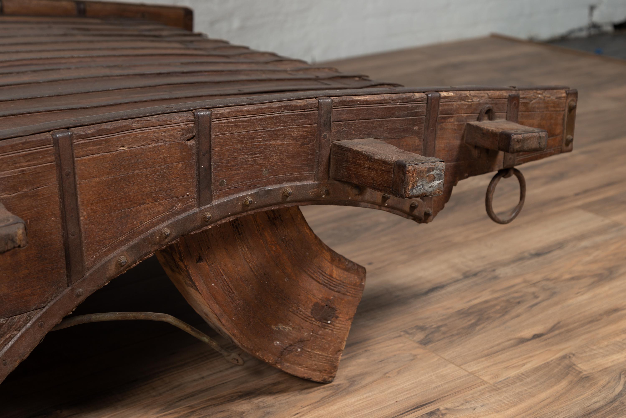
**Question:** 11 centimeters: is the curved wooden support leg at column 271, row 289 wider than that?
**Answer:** yes

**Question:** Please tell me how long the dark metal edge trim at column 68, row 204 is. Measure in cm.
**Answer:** The longest visible dimension of the dark metal edge trim at column 68, row 204 is 13.8 centimeters.

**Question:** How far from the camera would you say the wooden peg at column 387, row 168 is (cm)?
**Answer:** The wooden peg at column 387, row 168 lies at roughly 112.7 centimeters from the camera.

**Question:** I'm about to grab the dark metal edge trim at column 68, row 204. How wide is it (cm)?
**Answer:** From the image, the width of the dark metal edge trim at column 68, row 204 is estimated at 1.6 centimeters.

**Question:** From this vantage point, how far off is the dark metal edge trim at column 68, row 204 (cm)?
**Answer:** From the viewpoint of this photo, the dark metal edge trim at column 68, row 204 is 103.5 centimeters away.

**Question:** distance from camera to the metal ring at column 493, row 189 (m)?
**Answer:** From the lens, the metal ring at column 493, row 189 is about 1.312 meters away.

